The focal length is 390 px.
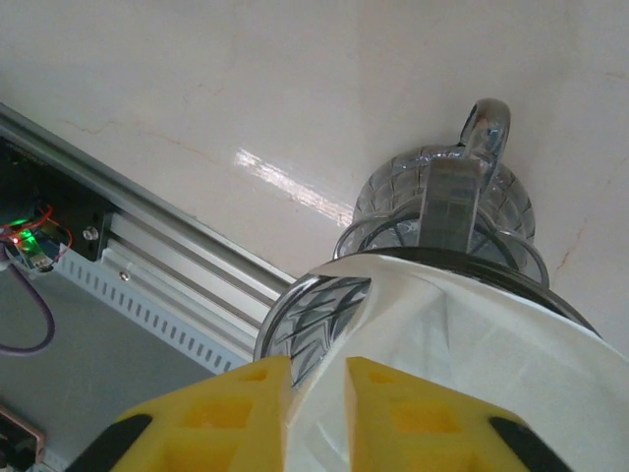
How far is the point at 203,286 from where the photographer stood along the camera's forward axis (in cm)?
35.8

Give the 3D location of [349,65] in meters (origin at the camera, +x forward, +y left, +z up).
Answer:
(0.246, -0.023, 0.109)

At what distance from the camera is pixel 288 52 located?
25.6cm

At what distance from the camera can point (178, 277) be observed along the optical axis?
36.5 centimetres

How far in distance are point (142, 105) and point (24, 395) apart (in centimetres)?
48.0

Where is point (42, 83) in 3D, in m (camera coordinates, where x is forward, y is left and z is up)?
(0.333, 0.235, 0.133)

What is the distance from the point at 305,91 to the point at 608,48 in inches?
6.75

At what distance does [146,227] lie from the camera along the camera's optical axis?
0.354 m

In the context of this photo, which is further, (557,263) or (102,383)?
(102,383)

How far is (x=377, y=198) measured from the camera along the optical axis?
0.227 m

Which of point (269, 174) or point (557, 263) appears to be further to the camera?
point (269, 174)

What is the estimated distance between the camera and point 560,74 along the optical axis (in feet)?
0.694

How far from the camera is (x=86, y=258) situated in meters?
0.380

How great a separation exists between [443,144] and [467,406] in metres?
0.206

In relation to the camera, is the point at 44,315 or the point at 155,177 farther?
the point at 44,315

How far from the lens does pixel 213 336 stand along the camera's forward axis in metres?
0.375

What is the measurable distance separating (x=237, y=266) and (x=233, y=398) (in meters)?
0.269
